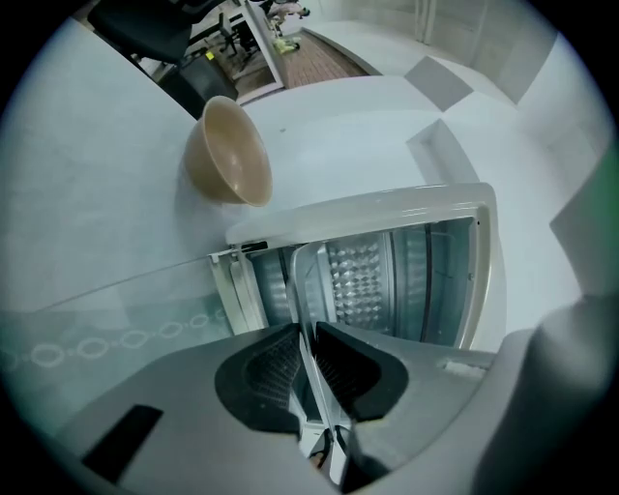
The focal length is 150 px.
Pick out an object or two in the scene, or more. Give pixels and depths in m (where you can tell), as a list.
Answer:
- bowl [230, 153]: 0.150 m
- baking tray [309, 280]

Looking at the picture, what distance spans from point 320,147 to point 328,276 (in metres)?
0.563

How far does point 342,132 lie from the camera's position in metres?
0.537

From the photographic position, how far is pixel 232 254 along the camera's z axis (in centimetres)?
11.7

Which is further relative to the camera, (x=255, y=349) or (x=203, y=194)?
(x=203, y=194)

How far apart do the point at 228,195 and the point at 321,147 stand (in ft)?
2.068

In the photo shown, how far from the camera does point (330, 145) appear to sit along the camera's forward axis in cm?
56.8

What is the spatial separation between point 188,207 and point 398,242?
0.340 metres

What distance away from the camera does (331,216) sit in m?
0.102

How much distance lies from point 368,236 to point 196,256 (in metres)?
0.318

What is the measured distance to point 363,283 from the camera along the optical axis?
0.357m

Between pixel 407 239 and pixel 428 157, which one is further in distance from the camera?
pixel 428 157

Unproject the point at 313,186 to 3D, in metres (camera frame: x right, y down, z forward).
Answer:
(0.018, -0.270, 0.591)

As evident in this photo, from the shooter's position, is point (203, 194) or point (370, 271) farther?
point (370, 271)

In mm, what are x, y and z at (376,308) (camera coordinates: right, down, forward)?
(181, 161, 359)

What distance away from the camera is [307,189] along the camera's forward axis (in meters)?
0.594

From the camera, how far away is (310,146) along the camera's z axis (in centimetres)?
56.5

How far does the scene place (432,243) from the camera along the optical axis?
14.6 centimetres
